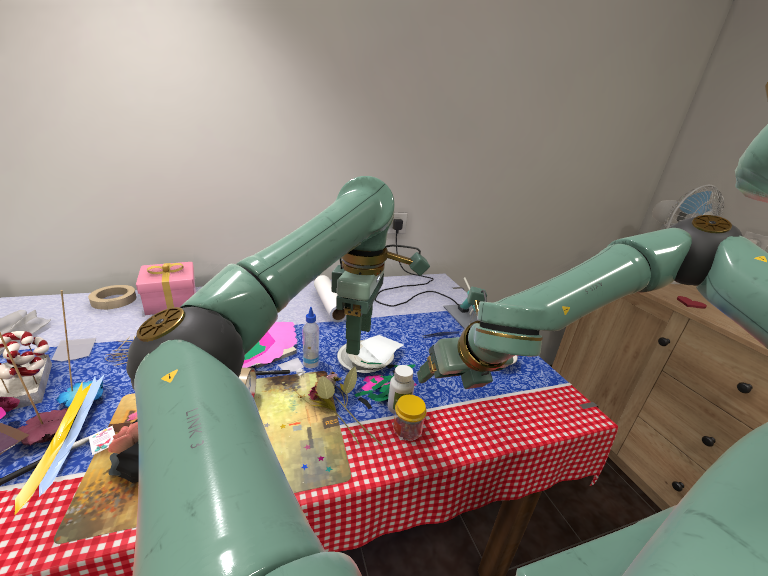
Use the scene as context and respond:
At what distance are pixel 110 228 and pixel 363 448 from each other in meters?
1.029

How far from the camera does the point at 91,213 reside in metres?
1.057

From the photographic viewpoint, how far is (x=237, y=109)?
3.468 feet

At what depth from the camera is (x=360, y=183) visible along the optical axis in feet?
1.545

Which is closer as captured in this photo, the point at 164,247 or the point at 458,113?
the point at 164,247

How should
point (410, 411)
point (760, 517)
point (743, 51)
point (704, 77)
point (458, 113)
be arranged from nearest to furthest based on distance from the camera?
point (760, 517) < point (410, 411) < point (458, 113) < point (743, 51) < point (704, 77)

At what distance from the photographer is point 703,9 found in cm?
138.9

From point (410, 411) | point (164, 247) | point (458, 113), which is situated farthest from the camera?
point (458, 113)

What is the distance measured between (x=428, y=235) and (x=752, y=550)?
1374 mm

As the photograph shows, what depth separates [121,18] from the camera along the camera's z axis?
0.896m

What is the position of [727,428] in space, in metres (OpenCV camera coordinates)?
(1.143, 0.467, 1.177)

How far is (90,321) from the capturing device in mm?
960

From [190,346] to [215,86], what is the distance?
1.026 metres

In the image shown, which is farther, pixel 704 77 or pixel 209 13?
pixel 704 77

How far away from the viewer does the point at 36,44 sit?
2.855 feet

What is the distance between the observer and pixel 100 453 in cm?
61.1

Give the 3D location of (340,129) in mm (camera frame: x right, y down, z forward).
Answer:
(-144, -524, 1170)

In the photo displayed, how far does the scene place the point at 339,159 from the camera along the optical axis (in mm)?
1210

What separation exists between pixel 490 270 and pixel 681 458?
3.264 feet

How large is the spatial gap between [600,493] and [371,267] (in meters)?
1.598

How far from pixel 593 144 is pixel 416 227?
85.0cm

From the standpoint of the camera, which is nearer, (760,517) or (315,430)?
(760,517)

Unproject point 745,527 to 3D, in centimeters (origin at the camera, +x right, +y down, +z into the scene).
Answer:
(11.8, 7.8, 11.5)
